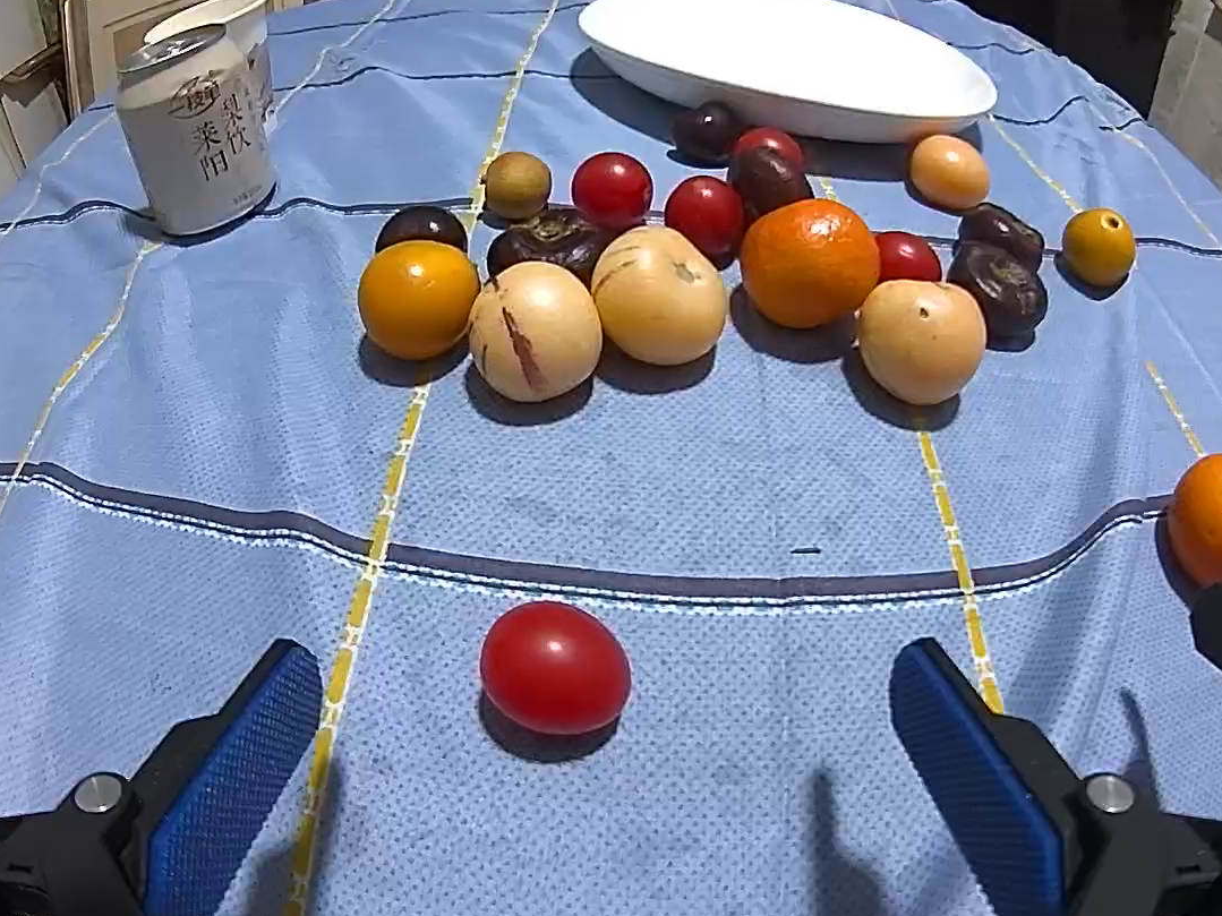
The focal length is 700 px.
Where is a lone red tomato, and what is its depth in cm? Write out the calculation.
Position in the image: (553, 668)
Edge pixels: (478, 669), (631, 669)
Apparent size = 631 - 478 = 153 px
True size ≈ 3.1 cm
Depth = focal length * true size / apparent size = 700 * 3.1 / 153 = 14.2 cm
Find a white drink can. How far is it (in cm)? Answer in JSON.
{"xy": [195, 128], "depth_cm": 23.6}
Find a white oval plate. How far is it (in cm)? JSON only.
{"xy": [784, 59], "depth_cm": 39.9}
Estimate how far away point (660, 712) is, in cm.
14.9
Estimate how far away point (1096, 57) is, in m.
1.206
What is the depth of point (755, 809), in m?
0.134
